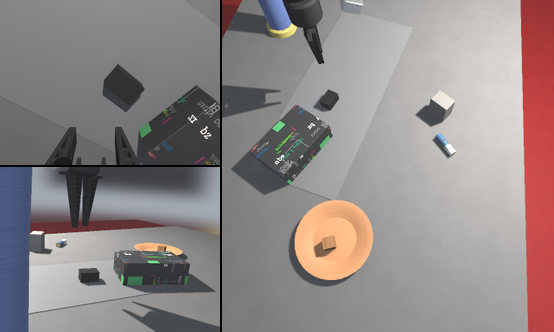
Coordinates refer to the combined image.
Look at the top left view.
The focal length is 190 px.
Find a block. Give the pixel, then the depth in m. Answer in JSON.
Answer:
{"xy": [123, 85], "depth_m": 0.248}

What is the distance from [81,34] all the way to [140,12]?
3.17 inches

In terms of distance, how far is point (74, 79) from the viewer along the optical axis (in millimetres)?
269

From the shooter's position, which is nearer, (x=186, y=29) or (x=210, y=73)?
(x=186, y=29)

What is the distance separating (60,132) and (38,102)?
0.196ft

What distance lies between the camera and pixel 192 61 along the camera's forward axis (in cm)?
26.5

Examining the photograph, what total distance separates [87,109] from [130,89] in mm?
78

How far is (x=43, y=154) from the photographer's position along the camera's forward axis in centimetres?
31.3

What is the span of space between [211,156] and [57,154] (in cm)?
22.4

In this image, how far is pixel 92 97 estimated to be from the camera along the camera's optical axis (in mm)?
279

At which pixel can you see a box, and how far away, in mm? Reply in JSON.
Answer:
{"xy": [185, 132], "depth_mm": 238}

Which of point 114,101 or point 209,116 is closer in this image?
point 209,116

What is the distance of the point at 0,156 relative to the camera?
311 millimetres

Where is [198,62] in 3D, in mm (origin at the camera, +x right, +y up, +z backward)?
(123, 27, -266)

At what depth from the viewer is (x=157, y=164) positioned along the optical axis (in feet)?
1.07

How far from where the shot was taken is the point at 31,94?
0.900 feet

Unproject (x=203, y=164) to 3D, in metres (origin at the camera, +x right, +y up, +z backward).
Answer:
(0.127, -0.111, -0.257)

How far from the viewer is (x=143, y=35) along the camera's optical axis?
25.0 centimetres
